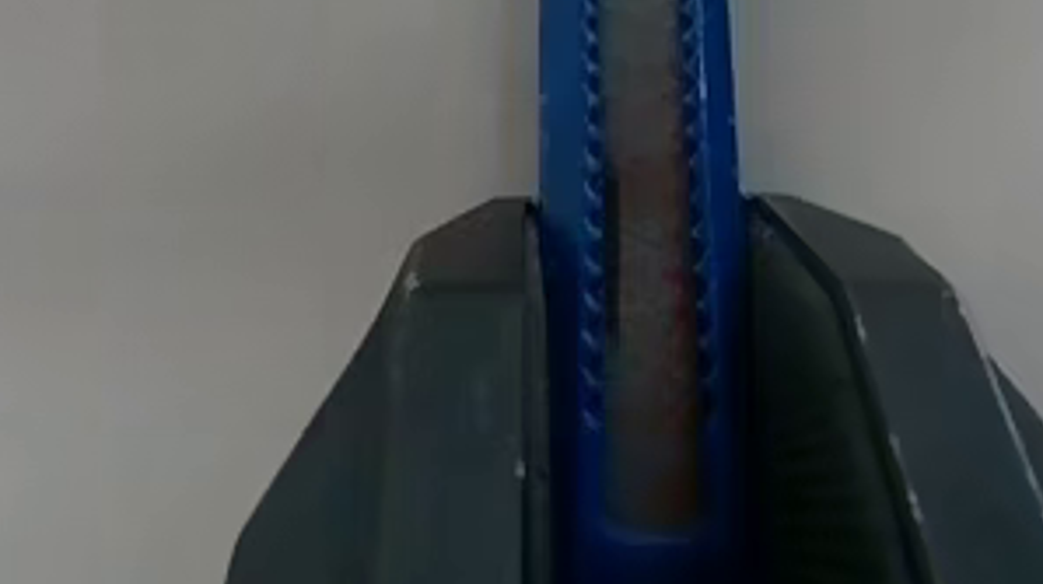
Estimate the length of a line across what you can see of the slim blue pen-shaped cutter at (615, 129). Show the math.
Real span ≈ 1.4 cm
Edge pixels: (540, 132), (732, 125)
Span in pixels = √((732 − 540)² + (132 − 125)²) = 192 px
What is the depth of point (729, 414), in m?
0.086
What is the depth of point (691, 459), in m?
0.085
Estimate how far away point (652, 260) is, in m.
0.093
